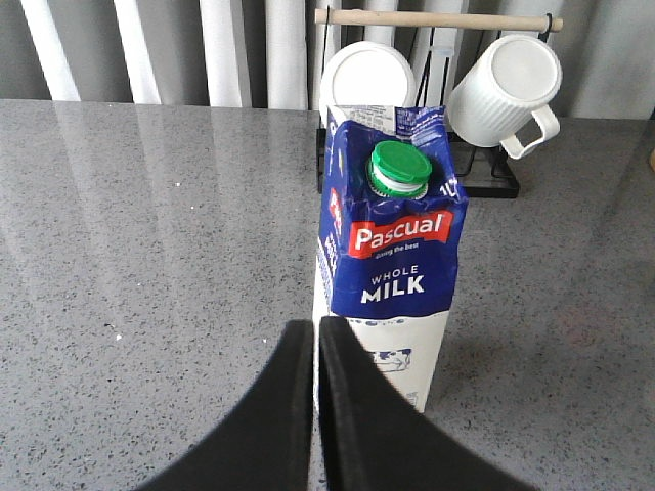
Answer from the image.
Please compare pixel (489,243) and pixel (398,224) and say which is nearer to the camera. -> Pixel (398,224)
what is distance of pixel (169,377) to the camera
Round it. Spell it out. -> Thirty-seven centimetres
How do pixel (297,275) and pixel (189,63) compare, which is closer to the camera? -> Pixel (297,275)
